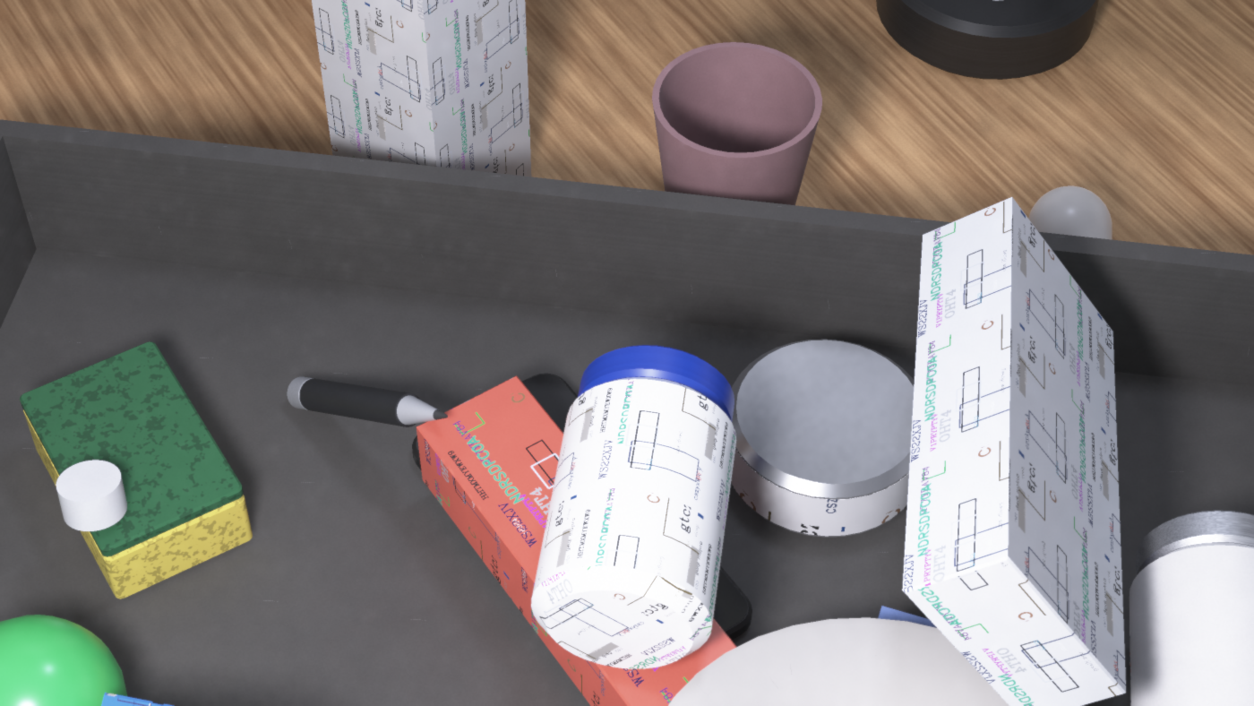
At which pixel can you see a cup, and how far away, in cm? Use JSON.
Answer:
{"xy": [735, 118], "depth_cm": 95.7}

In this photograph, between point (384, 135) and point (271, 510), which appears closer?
point (271, 510)

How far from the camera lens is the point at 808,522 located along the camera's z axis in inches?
33.61

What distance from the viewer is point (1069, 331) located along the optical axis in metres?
0.801

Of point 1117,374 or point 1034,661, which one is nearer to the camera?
point 1034,661

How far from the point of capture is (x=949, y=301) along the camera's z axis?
2.571ft

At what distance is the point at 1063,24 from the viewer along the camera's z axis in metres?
1.035

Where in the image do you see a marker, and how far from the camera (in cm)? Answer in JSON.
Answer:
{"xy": [361, 402], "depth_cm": 86.0}

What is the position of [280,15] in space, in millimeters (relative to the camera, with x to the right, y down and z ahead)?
(-180, -175, 1082)

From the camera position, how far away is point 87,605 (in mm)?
840

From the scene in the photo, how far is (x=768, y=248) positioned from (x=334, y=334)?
199 mm

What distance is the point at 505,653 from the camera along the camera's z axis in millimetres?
827

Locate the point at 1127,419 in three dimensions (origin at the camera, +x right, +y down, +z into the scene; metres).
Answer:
(0.218, 0.029, 0.907)

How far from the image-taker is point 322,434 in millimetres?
898

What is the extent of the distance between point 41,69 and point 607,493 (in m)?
0.468

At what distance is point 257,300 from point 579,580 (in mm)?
290

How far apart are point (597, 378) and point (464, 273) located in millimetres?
172

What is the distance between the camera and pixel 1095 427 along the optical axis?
788mm
